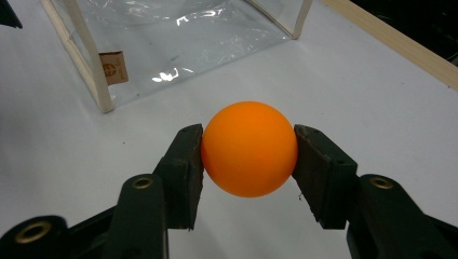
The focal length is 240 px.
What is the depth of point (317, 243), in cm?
16.9
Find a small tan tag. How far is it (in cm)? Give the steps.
Position in the image: (111, 58)
Endpoints: (103, 69), (124, 64)
Size in the image = √((124 - 103)² + (69 - 64)²) = 22 px
Real size ≈ 1.6 cm
Depth = focal length · real size / size in the image = 240 · 1.6 / 22 = 17.5 cm
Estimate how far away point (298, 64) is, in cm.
27.8
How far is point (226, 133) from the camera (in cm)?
7.5
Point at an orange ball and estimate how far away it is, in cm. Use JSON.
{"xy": [248, 148], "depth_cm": 7.0}
